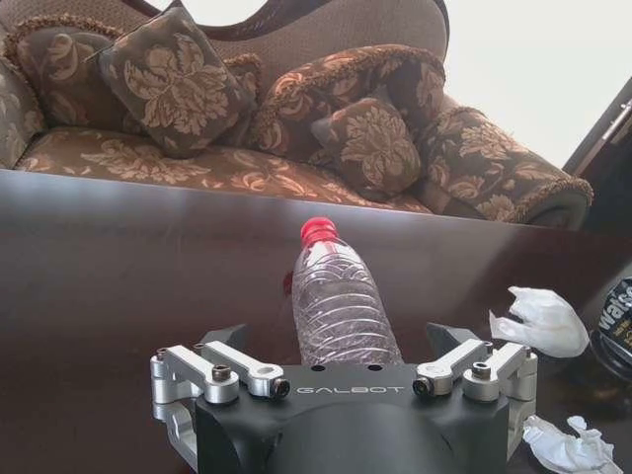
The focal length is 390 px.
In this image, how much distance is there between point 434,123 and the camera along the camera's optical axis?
151.1 cm

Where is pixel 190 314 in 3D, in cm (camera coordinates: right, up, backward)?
(-9.0, -5.2, -27.5)

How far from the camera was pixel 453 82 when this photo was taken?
1.918 meters

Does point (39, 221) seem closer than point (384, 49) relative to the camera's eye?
Yes

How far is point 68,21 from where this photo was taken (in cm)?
105.6

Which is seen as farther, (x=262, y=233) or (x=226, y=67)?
(x=226, y=67)

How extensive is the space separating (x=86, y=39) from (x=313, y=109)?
2.250ft

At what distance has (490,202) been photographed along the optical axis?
1.241 m

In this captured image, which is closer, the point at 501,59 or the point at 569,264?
the point at 569,264

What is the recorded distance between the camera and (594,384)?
13.82 inches

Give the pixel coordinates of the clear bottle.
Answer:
[336, 307]

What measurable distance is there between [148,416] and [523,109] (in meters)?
2.389

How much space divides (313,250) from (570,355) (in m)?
0.258

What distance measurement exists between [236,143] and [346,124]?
0.373 meters

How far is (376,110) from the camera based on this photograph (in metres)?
1.346

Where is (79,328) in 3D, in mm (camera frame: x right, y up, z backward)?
(-147, -54, -239)

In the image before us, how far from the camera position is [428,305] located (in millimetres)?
367

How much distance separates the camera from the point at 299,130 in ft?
4.404
